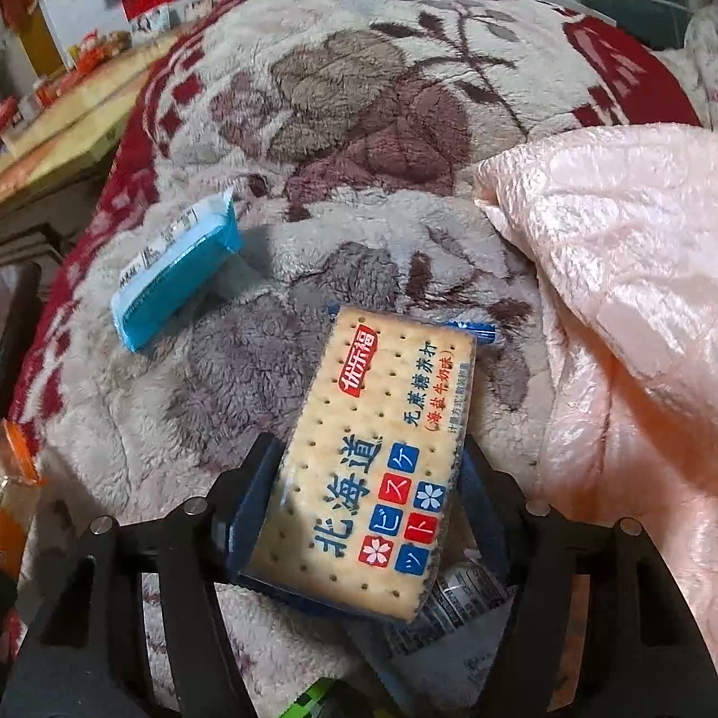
**Estimate the distance from the camera to the pink quilt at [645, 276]. [millimeters] Leave out the unit.**
70

**Could you tell me whether the blue-edged cracker pack would fit into a gap 20 millimetres wide? Answer yes or no.**
no

**How far do you reckon the pink quilt at [645, 276] is from the light blue packet at [176, 276] (millimeters)? Leave out the unit.**
170

